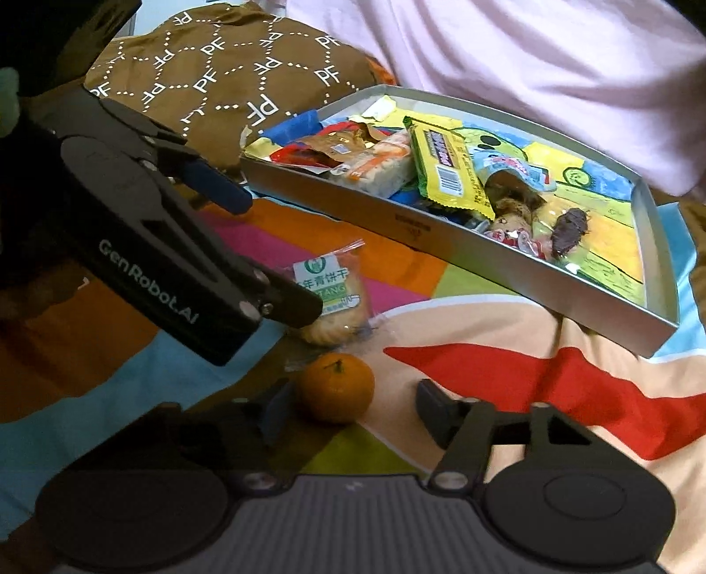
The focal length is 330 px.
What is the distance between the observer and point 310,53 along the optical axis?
295mm

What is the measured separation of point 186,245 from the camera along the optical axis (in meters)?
0.082

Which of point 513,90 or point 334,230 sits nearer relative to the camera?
point 334,230

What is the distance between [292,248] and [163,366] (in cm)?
11.3

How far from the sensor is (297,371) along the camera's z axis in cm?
17.4

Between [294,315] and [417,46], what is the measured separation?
18.11 inches

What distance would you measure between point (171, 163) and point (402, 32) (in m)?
0.420

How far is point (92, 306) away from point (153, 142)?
4.60 inches

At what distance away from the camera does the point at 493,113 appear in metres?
0.316

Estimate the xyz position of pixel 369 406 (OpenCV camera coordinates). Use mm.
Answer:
(7, 51, 161)

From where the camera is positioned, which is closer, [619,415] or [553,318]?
[619,415]

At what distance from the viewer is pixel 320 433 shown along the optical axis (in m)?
0.144

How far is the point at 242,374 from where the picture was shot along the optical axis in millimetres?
168

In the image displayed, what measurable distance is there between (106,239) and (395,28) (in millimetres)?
495

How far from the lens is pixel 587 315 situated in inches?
6.31

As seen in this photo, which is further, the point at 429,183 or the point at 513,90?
the point at 513,90

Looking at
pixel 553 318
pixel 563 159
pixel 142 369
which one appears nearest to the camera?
pixel 142 369

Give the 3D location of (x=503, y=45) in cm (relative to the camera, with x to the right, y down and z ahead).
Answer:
(20.6, -36.4, 31.2)

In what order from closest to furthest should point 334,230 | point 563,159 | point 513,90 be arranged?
1. point 334,230
2. point 563,159
3. point 513,90

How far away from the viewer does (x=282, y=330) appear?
0.189 metres

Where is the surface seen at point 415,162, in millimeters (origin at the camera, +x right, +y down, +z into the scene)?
(42, -103, 214)

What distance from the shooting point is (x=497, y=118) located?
0.318m

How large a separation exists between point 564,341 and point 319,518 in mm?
175
